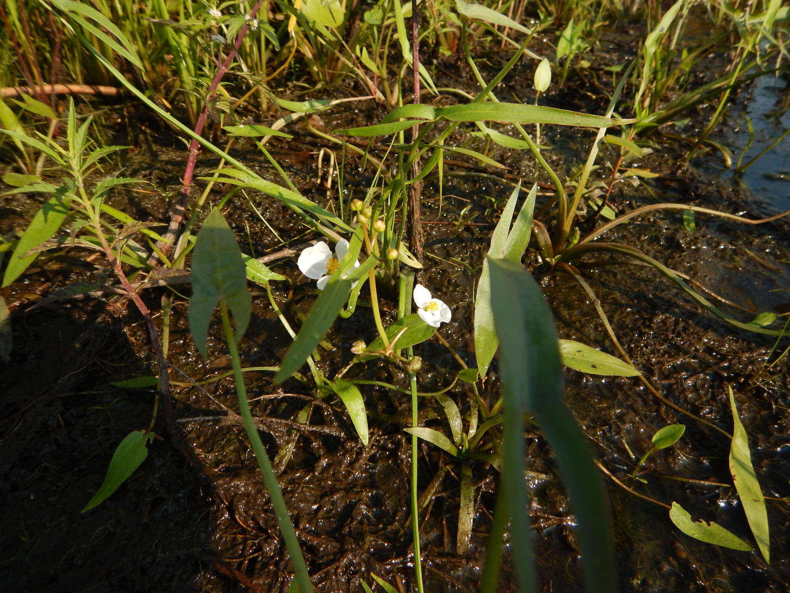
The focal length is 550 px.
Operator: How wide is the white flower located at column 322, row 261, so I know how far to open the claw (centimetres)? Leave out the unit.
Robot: 2.6
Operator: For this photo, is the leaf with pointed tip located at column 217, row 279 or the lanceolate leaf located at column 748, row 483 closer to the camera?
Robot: leaf with pointed tip
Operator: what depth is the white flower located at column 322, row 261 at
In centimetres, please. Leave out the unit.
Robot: 27.4
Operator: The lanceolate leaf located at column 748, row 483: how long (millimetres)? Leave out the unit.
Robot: 86
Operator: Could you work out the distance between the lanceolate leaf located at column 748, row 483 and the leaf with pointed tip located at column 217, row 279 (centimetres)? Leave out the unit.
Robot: 25.9
